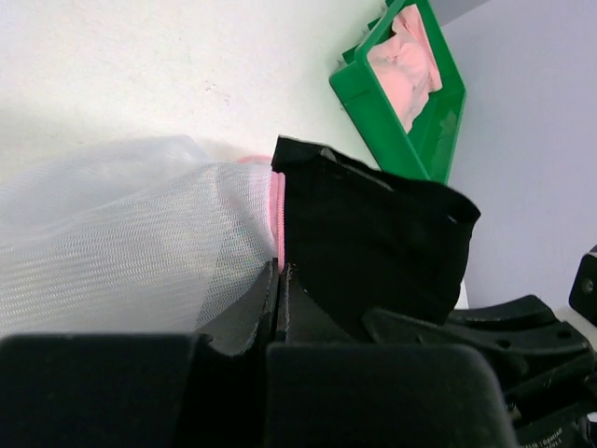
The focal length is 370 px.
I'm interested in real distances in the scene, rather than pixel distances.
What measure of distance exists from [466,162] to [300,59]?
1.568 feet

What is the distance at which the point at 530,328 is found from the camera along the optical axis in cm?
22.1

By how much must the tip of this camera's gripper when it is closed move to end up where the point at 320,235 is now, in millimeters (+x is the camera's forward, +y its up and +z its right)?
(71, 12, 20)

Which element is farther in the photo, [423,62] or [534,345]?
[423,62]

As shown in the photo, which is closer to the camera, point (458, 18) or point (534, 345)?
point (534, 345)

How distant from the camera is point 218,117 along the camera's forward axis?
0.33m

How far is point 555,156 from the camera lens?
65.3 cm

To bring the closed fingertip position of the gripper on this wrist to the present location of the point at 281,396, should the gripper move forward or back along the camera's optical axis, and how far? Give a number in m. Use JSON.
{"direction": "back", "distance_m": 0.118}

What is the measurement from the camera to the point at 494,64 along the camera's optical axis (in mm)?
720

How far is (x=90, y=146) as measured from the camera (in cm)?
24.1

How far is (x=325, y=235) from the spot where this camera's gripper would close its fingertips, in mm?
75

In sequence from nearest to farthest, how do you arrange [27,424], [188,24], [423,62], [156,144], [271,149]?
1. [27,424]
2. [156,144]
3. [188,24]
4. [271,149]
5. [423,62]

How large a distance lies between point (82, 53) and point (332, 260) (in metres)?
0.22

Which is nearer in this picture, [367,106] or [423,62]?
[367,106]

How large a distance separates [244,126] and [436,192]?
0.21 m

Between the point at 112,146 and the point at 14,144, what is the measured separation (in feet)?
0.18

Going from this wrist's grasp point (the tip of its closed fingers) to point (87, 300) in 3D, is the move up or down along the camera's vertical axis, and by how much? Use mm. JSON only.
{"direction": "down", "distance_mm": 21}

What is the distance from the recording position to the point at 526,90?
2.241 ft

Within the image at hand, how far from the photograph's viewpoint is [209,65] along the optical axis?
13.01 inches

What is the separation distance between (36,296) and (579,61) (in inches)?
32.84

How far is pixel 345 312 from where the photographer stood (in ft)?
0.73

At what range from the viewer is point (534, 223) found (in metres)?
0.68

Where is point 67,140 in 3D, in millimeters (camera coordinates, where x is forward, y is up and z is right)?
(231, 55, -147)

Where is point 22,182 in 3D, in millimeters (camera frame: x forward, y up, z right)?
(210, 26, -159)

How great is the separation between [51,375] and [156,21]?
1.099 feet

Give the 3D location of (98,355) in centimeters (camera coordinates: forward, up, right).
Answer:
(3.2, -1.2, -1.8)

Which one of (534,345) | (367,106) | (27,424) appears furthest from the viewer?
(367,106)
